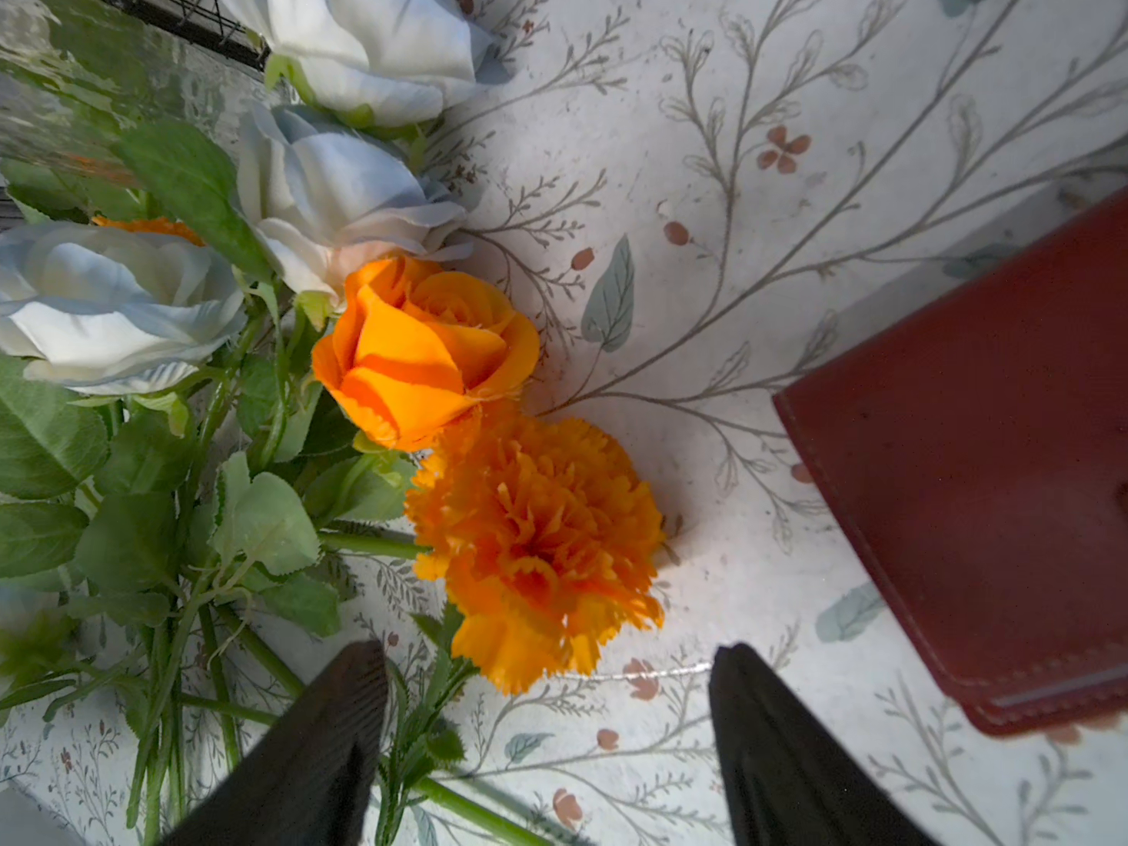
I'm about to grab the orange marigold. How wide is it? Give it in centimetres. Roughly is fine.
6
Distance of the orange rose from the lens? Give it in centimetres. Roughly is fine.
14
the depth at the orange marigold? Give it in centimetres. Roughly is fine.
13
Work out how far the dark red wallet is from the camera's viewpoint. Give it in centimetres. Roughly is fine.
9
